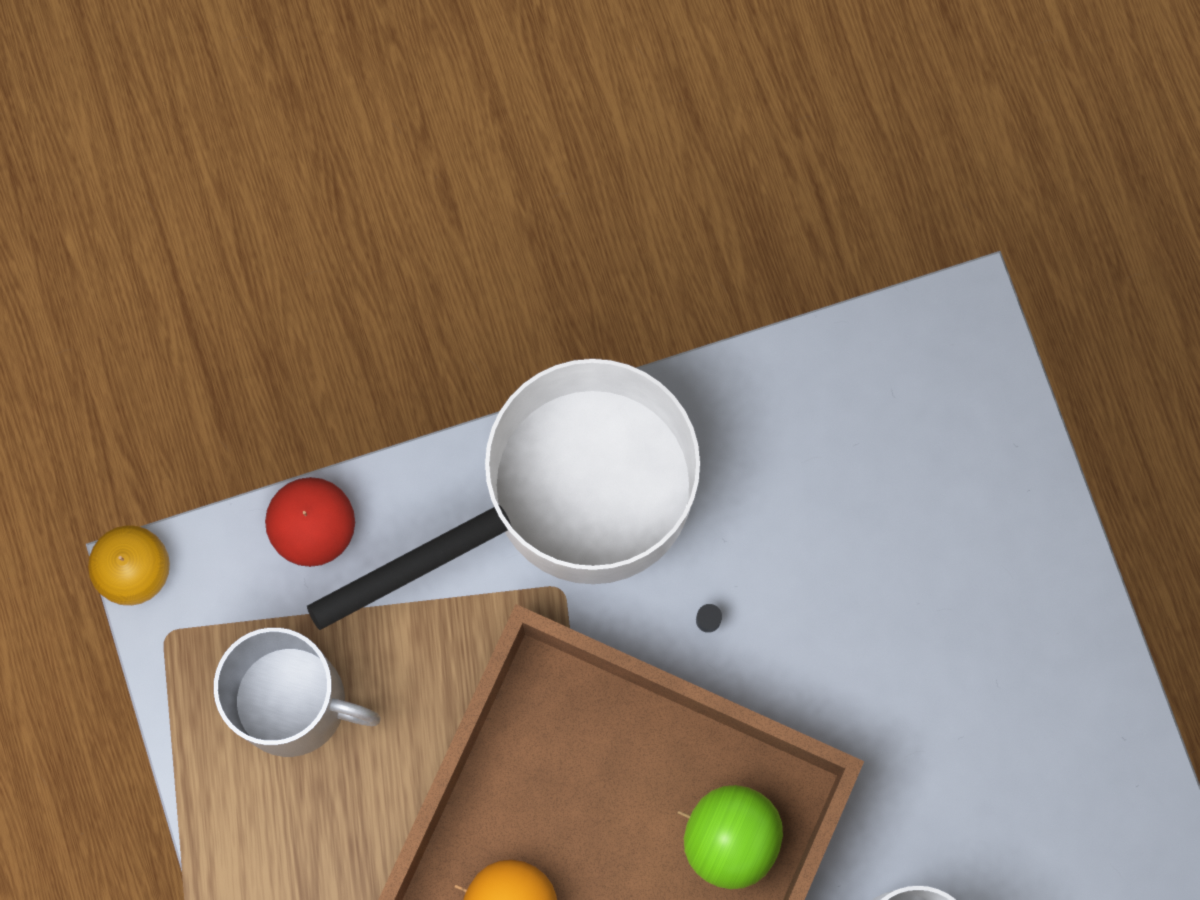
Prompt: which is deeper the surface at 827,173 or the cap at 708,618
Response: the surface at 827,173

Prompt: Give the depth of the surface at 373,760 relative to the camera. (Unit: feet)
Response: approximately 7 ft

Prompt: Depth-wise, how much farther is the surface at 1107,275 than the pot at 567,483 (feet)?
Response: approximately 3 ft

